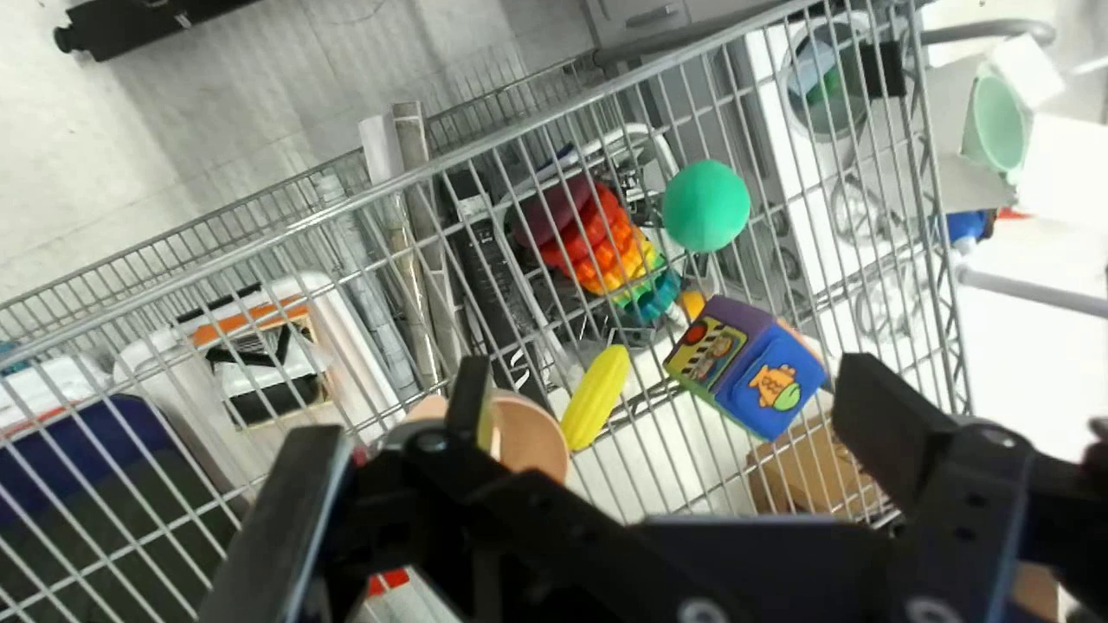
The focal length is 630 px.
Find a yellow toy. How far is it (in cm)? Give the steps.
Pixel: (596, 395)
Edge pixels: (578, 387), (613, 408)
Apparent span = sqrt((613 - 578)**2 + (408 - 387)**2) = 41 px
Actual span ~ 3.3 cm
Distance = focal length * actual span / apparent span = 630 * 3.3 / 41 = 50.7 cm
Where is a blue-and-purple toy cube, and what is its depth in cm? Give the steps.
Pixel: (750, 369)
Edge pixels: (691, 322), (804, 407)
Apparent span = sqrt((804 - 691)**2 + (407 - 322)**2) = 141 px
Actual span ~ 11.3 cm
Distance = focal length * actual span / apparent span = 630 * 11.3 / 141 = 50.5 cm
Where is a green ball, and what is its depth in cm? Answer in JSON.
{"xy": [706, 205], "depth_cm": 48.2}
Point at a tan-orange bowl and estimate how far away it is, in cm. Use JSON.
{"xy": [539, 437], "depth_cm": 47.4}
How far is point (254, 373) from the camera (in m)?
0.755
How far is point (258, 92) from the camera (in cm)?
100.6
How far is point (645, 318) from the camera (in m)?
0.969
